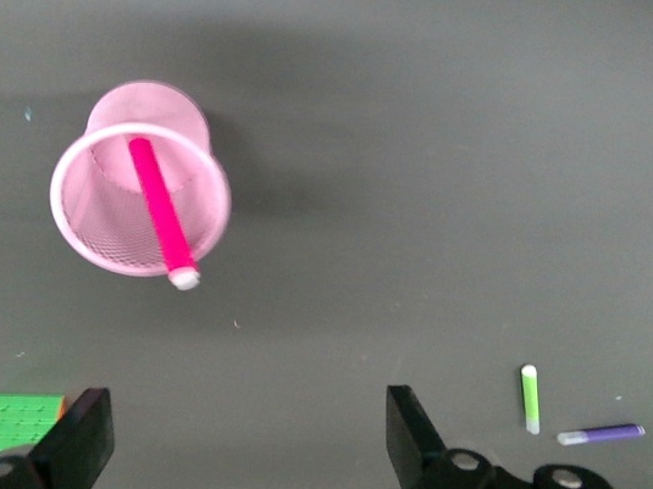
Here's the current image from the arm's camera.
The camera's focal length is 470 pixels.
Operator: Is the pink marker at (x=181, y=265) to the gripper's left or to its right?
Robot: left
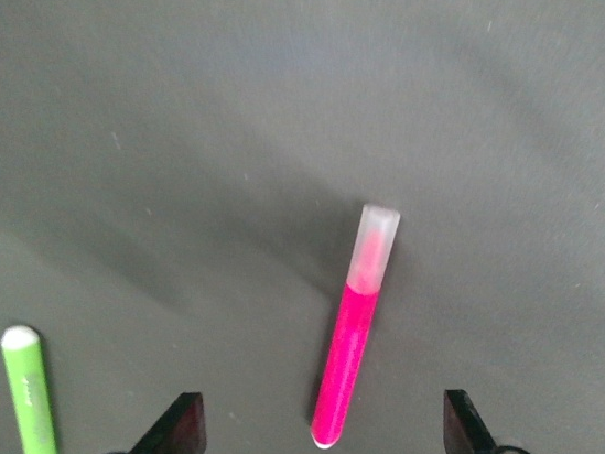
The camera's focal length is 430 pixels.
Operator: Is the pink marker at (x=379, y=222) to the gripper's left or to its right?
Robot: right
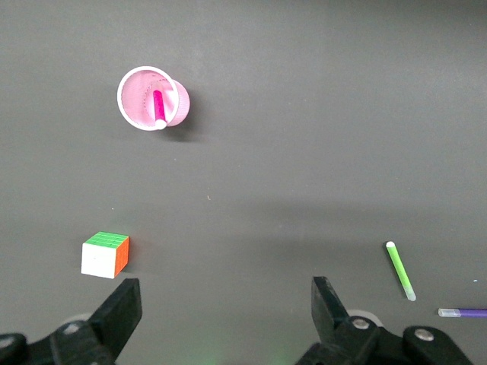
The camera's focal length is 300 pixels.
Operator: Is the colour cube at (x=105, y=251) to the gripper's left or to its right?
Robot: left
